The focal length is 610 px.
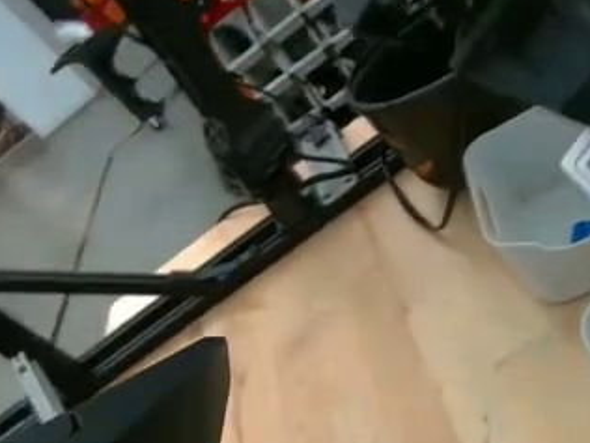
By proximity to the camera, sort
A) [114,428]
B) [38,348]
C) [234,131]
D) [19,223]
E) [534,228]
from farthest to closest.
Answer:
[19,223]
[38,348]
[234,131]
[534,228]
[114,428]

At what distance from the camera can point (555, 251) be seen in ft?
1.258

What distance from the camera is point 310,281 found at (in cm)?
65.7

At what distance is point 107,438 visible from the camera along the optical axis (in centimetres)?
6.8

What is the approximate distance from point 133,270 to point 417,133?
2.774 metres

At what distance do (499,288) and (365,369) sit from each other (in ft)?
0.439

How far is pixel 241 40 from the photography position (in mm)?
2227

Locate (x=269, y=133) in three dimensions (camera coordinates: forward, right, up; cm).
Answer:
(66.2, -2.5, 9.4)

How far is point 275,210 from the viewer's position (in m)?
0.711

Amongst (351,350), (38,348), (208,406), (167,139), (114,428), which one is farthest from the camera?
(167,139)

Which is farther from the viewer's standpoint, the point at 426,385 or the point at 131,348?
the point at 131,348

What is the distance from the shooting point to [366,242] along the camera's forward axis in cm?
63.9

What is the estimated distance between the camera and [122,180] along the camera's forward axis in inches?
169.76

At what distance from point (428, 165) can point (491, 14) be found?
34.8 cm

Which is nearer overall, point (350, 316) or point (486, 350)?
point (486, 350)

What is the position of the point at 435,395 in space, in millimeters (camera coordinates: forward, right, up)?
(445, 108, -133)

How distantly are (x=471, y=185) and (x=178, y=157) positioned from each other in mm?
3539

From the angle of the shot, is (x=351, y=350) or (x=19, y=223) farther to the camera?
(x=19, y=223)

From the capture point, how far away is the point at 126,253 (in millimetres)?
3349

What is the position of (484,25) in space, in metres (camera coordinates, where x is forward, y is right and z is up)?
(0.211, 0.067, 0.069)

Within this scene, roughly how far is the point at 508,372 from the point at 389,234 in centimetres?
23.4

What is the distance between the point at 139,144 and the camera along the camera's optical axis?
466.1 cm

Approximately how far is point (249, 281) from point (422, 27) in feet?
1.150
